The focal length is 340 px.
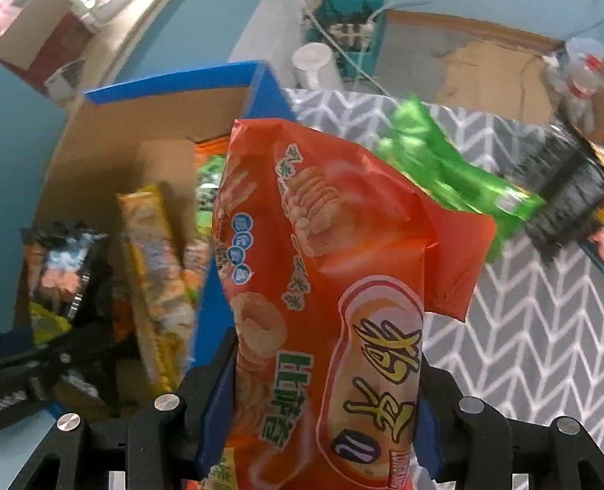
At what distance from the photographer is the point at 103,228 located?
0.348m

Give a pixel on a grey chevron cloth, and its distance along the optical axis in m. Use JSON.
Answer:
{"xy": [585, 337], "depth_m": 0.203}

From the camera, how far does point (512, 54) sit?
3.251ft

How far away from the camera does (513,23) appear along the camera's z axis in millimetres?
924

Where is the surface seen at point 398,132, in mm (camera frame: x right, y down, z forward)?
(75, -89, 252)

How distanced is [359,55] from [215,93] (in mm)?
959

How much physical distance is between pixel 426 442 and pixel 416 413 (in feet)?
0.036

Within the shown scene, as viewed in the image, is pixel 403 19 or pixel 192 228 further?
pixel 403 19

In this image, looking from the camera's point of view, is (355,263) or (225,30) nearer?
(355,263)

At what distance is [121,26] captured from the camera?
450mm

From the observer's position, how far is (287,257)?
0.095 meters

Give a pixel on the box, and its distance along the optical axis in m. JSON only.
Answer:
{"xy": [156, 126], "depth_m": 0.340}

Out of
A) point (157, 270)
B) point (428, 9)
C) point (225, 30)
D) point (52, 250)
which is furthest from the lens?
point (428, 9)

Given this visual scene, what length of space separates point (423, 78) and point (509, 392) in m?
1.144

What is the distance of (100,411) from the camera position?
0.240m

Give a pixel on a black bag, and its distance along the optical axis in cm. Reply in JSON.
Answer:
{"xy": [568, 182], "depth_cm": 18.0}

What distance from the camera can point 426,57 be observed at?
1.085 m

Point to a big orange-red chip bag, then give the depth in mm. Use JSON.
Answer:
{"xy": [327, 293], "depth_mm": 90}

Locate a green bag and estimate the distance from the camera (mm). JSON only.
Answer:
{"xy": [445, 175], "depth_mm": 217}

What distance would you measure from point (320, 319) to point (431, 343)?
0.187m

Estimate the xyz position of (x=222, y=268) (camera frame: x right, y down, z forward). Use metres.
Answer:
(-0.024, 0.007, 0.101)

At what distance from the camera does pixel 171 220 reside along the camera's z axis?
1.096 ft
